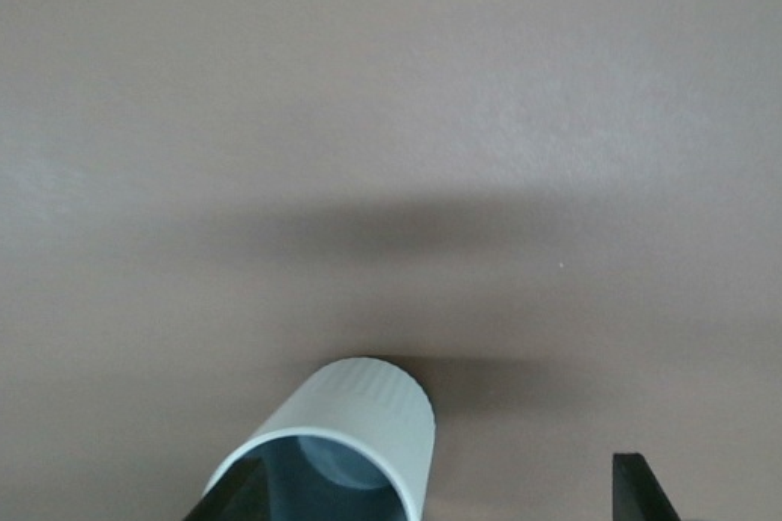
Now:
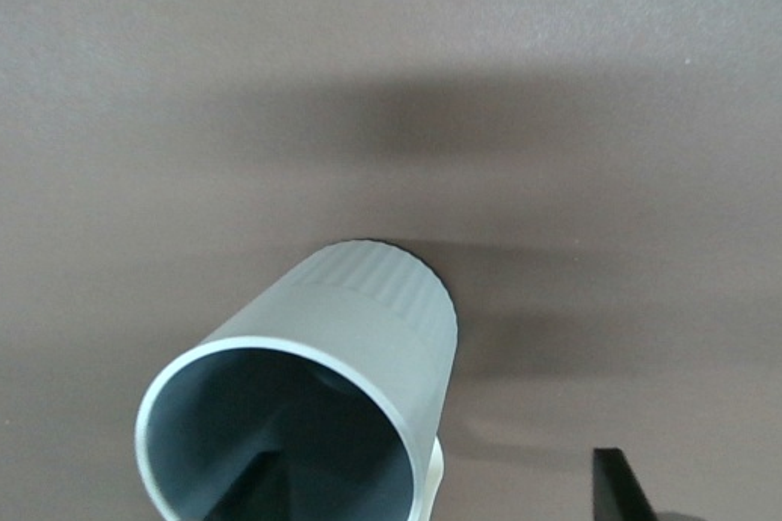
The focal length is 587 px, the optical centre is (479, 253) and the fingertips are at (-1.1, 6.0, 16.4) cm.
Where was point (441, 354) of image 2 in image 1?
[425, 443]
